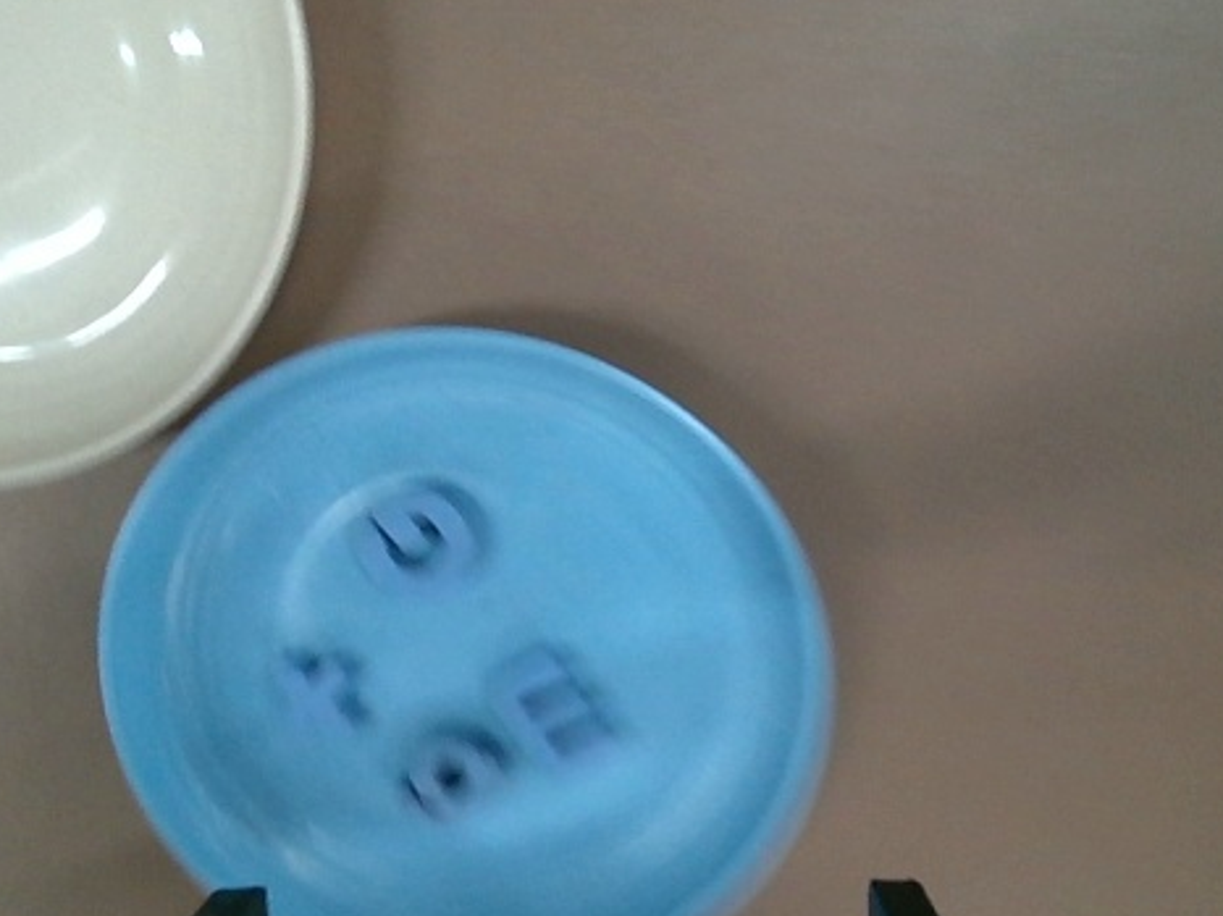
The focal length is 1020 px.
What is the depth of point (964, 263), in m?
0.272
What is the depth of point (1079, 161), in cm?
26.5
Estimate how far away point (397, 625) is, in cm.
29.8
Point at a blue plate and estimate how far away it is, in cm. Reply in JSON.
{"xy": [683, 557], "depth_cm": 29.1}
